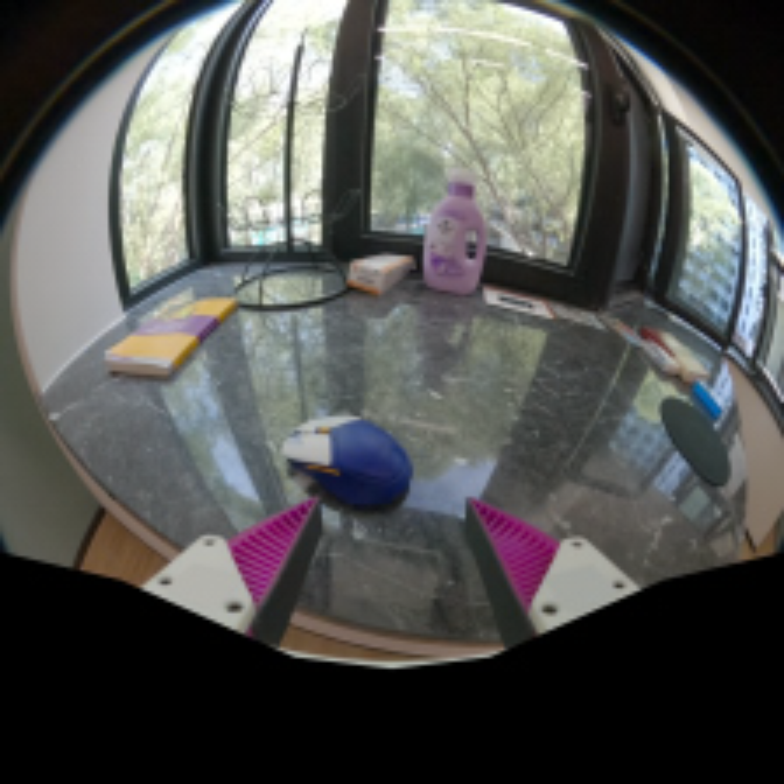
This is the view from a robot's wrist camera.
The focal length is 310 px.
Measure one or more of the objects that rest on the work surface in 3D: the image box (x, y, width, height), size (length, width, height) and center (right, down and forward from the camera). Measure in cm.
1. blue plastic object: [290, 420, 123, 88], [7.7, 5.8, 3.9], [-2.6, 6.0, 23.1] cm

